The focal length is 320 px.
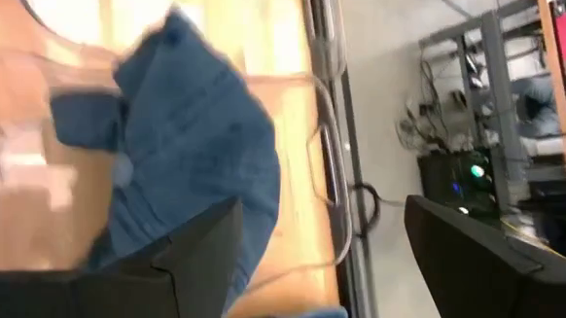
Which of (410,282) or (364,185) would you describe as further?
(410,282)

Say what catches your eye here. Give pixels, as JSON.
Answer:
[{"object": "blue hat", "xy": [194, 132]}]

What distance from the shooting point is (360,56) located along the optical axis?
6.552 ft

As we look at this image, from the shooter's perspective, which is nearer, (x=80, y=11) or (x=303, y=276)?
(x=80, y=11)

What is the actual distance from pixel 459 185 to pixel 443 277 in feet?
7.61

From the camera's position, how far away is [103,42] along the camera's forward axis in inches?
11.03

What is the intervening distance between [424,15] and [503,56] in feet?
2.62

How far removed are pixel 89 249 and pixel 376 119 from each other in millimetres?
1950

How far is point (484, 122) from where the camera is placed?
96.18 inches

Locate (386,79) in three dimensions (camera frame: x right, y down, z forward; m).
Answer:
(0.723, -0.556, 2.153)

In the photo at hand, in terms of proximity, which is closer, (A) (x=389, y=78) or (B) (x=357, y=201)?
(B) (x=357, y=201)

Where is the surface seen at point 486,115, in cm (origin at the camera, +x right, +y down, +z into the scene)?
(163.0, -35.0, 243.5)

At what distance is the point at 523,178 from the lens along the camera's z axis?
2.11 metres

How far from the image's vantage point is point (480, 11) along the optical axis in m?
3.50

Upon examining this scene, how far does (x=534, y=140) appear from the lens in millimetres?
2395

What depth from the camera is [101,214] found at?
0.869 ft

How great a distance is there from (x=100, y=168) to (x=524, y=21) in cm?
293.4

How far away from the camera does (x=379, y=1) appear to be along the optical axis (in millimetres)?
2217
